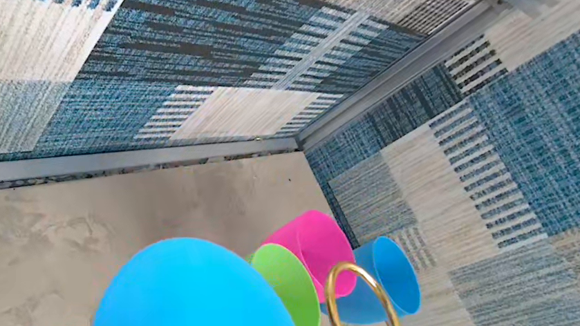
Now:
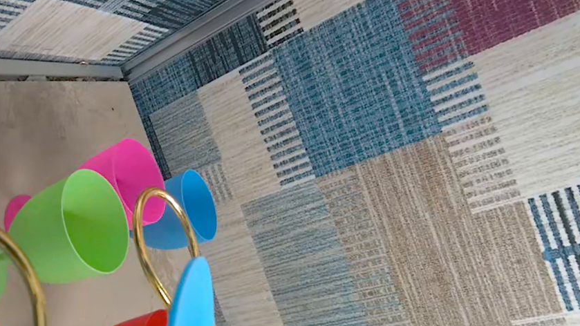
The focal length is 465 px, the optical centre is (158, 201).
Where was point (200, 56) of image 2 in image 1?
[380, 116]
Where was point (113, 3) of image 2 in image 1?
[284, 80]
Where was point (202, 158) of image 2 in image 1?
[393, 222]
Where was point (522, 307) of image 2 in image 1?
out of view
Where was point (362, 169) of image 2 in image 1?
out of view
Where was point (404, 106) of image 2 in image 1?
out of view
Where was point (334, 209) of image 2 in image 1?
out of view
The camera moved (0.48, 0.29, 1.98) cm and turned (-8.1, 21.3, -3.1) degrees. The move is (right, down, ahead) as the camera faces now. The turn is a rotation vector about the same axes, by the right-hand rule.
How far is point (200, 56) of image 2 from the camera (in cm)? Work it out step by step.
Same point in image 1: (380, 116)
Lens distortion: small, but non-square pixels can throw off triangulation
Depth ≈ 84.1 cm
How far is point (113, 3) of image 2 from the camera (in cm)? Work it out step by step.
Same point in image 1: (284, 80)
Lens distortion: small, but non-square pixels can throw off triangulation
Depth ≈ 62.3 cm
